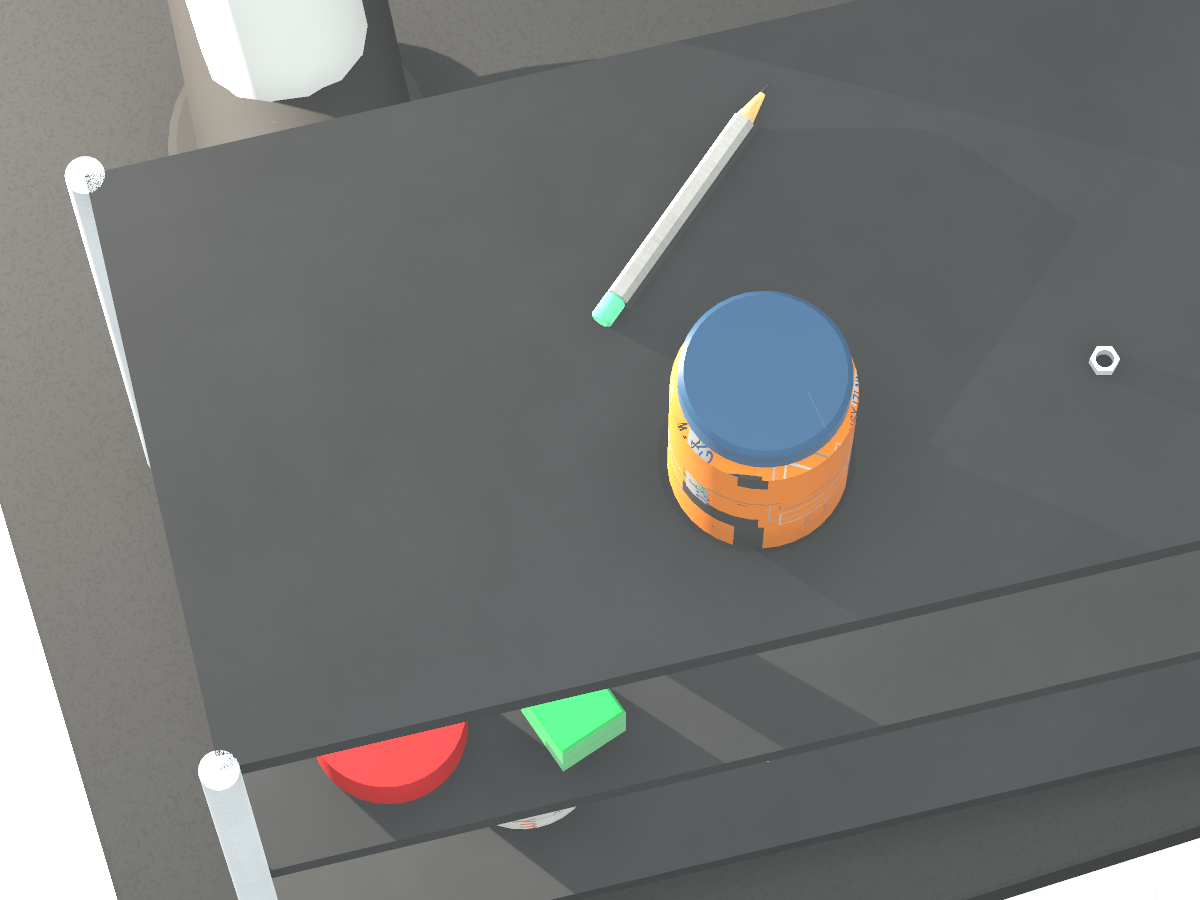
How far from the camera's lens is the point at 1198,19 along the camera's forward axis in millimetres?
1929

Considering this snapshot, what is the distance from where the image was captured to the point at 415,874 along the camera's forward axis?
2.174 meters

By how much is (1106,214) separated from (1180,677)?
1.153 feet

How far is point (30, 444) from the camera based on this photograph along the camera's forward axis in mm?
2246

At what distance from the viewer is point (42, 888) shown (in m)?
2.872

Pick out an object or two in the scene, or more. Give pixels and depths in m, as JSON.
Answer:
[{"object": "pencil", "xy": [677, 212], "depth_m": 1.898}, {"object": "nut", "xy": [1108, 352], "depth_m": 1.885}]

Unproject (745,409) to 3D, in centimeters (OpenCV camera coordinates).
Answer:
(5.0, -1.4, 176.9)

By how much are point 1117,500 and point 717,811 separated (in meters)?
0.365

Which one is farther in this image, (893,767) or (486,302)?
(893,767)

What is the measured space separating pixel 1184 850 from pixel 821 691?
2.936 feet

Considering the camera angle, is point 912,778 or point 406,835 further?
point 912,778

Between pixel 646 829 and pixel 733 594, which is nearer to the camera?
pixel 733 594

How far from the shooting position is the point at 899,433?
1880 mm

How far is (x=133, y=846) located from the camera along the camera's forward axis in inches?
86.26

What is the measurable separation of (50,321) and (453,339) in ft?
1.365

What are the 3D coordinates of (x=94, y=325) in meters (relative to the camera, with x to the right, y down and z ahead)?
(-0.222, -0.055, 2.262)

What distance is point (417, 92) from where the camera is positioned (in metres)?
2.257

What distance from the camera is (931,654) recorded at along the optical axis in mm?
2028
